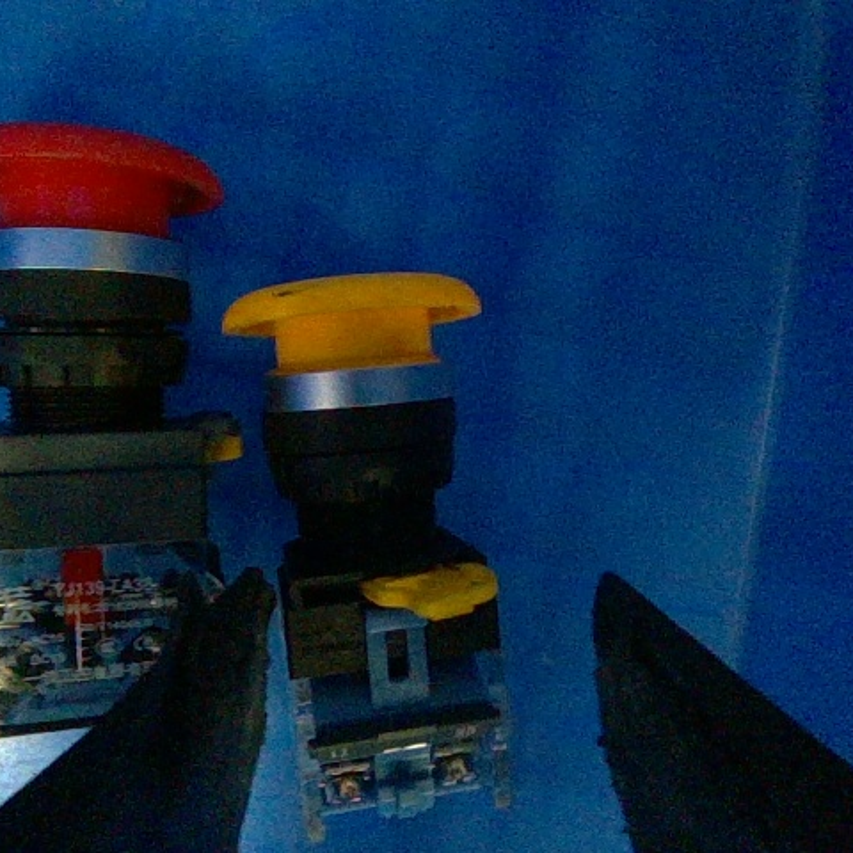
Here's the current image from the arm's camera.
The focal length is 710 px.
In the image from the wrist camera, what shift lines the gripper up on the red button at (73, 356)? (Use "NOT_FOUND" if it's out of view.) left: 49 mm; up: 30 mm
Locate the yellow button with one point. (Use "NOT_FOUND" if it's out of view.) (358, 462)
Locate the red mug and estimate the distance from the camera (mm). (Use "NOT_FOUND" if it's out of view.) NOT_FOUND
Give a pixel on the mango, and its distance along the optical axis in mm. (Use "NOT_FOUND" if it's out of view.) NOT_FOUND
